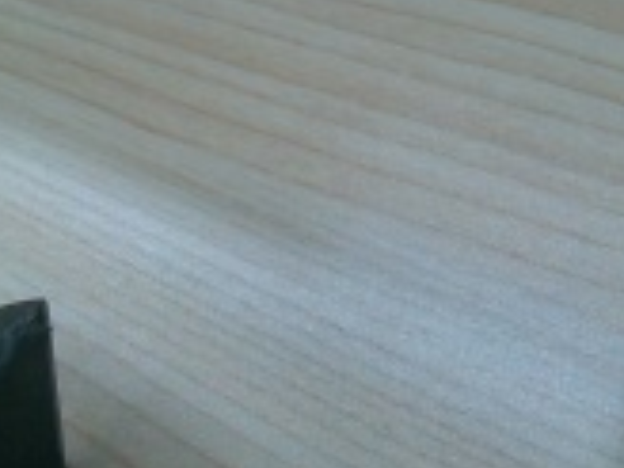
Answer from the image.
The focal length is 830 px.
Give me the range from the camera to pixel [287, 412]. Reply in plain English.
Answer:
Pixel [287, 412] sits 0.104 meters from the camera.
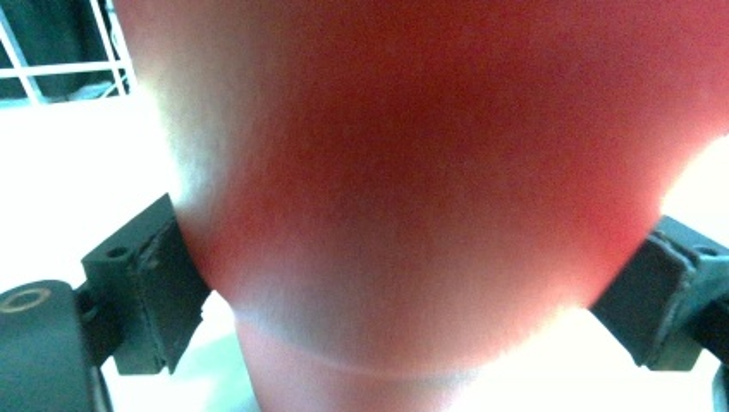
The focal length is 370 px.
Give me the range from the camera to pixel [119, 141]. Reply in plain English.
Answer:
Pixel [119, 141] sits 0.248 meters from the camera.
